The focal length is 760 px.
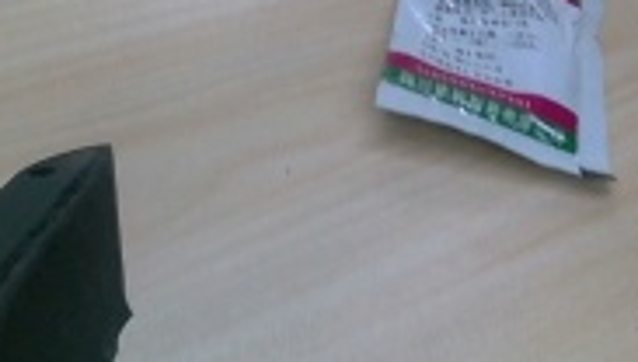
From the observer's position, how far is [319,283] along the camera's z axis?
18.6 cm

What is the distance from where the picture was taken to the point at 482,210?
20.3cm

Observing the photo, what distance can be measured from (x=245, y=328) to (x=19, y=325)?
0.109 metres

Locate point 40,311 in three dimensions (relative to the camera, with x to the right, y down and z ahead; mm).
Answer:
(-28, 13, 76)

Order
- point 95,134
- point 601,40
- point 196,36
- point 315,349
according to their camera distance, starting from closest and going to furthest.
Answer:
point 315,349, point 95,134, point 196,36, point 601,40

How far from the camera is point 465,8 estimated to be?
0.231 metres

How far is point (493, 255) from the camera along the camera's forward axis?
0.197 meters

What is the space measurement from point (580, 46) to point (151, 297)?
150mm

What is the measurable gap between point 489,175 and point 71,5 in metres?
0.131

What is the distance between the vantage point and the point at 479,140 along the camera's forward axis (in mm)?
215

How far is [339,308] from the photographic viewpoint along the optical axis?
0.183m

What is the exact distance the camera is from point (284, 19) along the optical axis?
22.8 cm

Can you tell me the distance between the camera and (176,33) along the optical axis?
0.220 metres

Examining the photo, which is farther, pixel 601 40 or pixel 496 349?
pixel 601 40

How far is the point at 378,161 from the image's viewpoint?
0.678 feet

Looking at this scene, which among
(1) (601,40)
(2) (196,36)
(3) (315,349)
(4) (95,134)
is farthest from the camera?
(1) (601,40)

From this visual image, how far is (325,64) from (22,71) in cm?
8.5

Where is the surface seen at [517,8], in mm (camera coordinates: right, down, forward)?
(61, -53, 231)

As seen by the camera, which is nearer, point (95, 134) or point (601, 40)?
point (95, 134)

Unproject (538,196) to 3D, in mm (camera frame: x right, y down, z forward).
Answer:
(60, 4, 208)

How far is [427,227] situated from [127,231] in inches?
2.99

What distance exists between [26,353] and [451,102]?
0.154m
